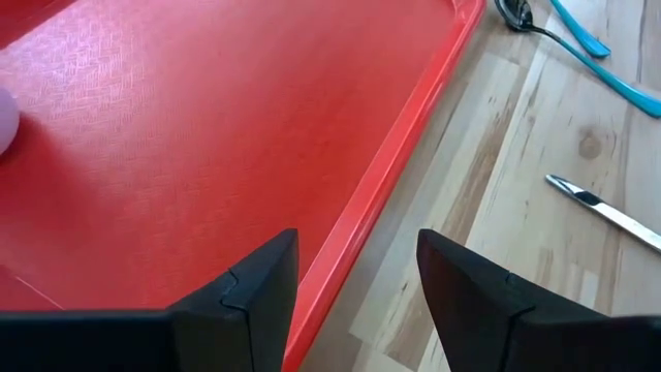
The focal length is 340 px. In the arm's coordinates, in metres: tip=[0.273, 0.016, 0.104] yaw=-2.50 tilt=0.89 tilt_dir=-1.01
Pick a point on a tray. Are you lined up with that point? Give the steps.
Tray: at (223, 117)
Spot straight below the gripper: (334, 306)
Error right in the picture ≈ -0.084 m
Error up in the picture ≈ 0.136 m
Picture right, in the arm's axes = (cos(yaw), sin(yaw)) = (cos(-2.50), sin(-2.50)) = (-0.801, -0.598)
Picture up, in the arm's axes = (-sin(yaw), cos(yaw)) = (0.598, -0.801)
Move = error right × picture right + error up × picture up = -0.084 × (-0.801, -0.598) + 0.136 × (0.598, -0.801) = (0.149, -0.059) m
Target = tip + move = (0.273, 0.016) + (0.149, -0.059) = (0.422, -0.043) m
Distance to move = √(0.149² + (-0.059)²) = 0.160 m
Lined up (within 0.02 m)? 0.160 ≥ 0.02, so no
